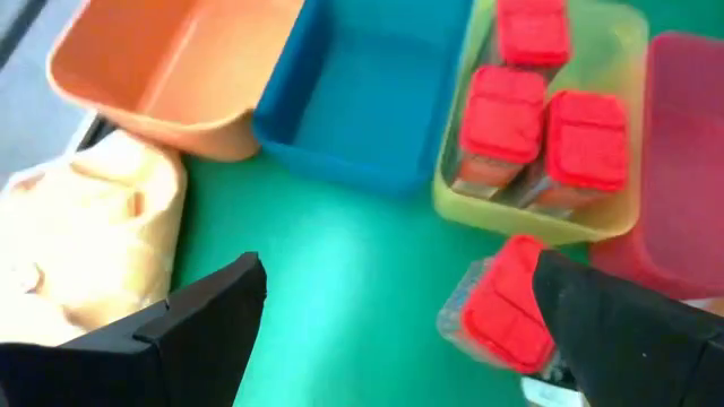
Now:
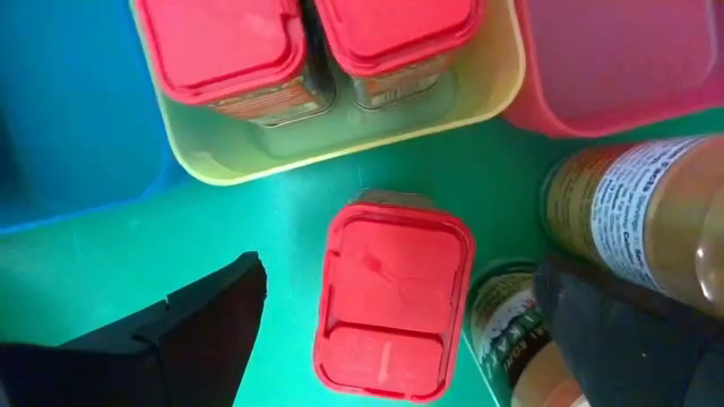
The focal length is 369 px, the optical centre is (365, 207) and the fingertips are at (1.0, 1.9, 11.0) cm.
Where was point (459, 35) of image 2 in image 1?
[612, 187]
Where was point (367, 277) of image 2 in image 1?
[519, 272]
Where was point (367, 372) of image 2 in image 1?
[498, 331]
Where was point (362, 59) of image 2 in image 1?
[563, 172]
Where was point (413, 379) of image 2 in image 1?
[523, 349]
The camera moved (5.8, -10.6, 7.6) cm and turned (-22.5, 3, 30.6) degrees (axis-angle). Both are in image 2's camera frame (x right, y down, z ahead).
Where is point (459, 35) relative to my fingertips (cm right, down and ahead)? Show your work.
In image 1: (612, 187)
Lens distortion: small
Corrected for the turn = (612, 187) rotated by (22.5, -3, -30.6) degrees = (535, -104)
Disparity in y = -104 - 35 = -139 px
Pixels from centre = -104 - 207 = -311 px
Depth = (focal length * move down - pixels from centre * move ahead) / disparity = (369 * (-10.6) - (-311) * 7.6) / (-139) = (-3911.4 - (-2363.6)) / (-139) = -1547.8 / (-139) = 11.1 cm
Right of the camera = (x - centre x) * depth / focal length = (459 - 365) * 11.1 / 369 = 2.8 cm
Down from the camera = (y - centre y) * depth / focal length = (35 - 207) * 11.1 / 369 = -5.2 cm
Offset = (right, down, depth) - fingertips = (2.8, -5.2, 11.1) - (1.0, 1.9, 11.0) = (1.8, -7.1, 0.1) cm
Would the fingertips close on that exact spot? no
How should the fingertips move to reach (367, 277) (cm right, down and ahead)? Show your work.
In image 1: (519, 272)
Lens distortion: small
Corrected for the turn = (519, 272) rotated by (22.5, -3, -30.6) degrees = (477, 46)
Disparity in y = 46 - 277 = -231 px
Pixels from centre = 46 - 207 = -161 px
Depth = (focal length * move down - pixels from centre * move ahead) / disparity = (369 * (-10.6) - (-161) * 7.6) / (-231) = (-3911.4 - (-1223.6)) / (-231) = -2687.8 / (-231) = 11.6 cm
Right of the camera = (x - centre x) * depth / focal length = (367 - 365) * 11.6 / 369 = 0.1 cm
Down from the camera = (y - centre y) * depth / focal length = (277 - 207) * 11.6 / 369 = 2.2 cm
Offset = (right, down, depth) - fingertips = (0.1, 2.2, 11.6) - (1.0, 1.9, 11.0) = (-0.9, 0.3, 0.6) cm
Would the fingertips close on that exact spot? yes
